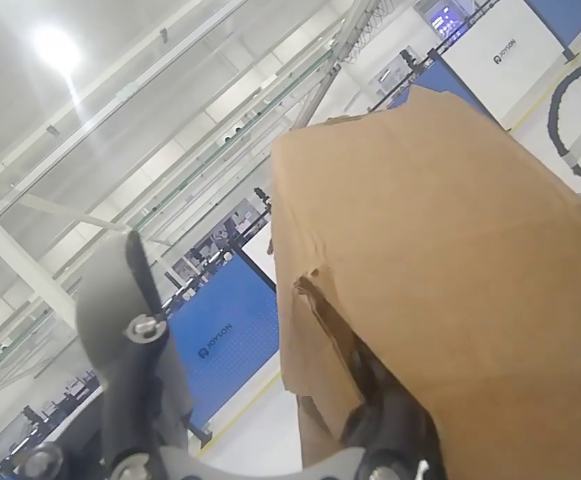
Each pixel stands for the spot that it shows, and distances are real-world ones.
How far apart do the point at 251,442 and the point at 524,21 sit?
5.03 meters

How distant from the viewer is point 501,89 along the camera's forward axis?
3661 millimetres

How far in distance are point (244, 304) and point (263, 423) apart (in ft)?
3.53

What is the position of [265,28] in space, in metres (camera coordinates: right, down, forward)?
(-0.426, -3.553, 5.747)

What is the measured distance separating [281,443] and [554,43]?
4879 mm

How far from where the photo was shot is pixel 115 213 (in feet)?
18.88

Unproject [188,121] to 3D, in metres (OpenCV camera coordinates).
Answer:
(-1.770, -2.063, 5.792)

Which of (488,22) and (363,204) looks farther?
(488,22)

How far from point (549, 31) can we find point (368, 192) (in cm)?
515.6

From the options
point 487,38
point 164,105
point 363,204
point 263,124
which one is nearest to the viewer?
point 363,204

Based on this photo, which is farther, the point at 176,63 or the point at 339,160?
the point at 176,63

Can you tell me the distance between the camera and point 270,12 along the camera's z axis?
563.7 centimetres

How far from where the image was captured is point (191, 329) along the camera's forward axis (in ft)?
10.13

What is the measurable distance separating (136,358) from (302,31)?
284.15 inches

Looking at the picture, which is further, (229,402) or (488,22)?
(488,22)

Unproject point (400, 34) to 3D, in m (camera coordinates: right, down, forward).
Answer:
(1.823, -3.419, 5.804)

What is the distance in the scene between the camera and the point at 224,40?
5306mm

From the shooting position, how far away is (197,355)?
308.0 cm

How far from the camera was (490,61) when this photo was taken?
12.048 feet

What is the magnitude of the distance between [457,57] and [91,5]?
158.02 inches

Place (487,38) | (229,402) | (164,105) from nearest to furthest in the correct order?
1. (229,402)
2. (487,38)
3. (164,105)

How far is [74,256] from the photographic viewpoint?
5.24m

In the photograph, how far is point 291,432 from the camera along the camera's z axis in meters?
2.19
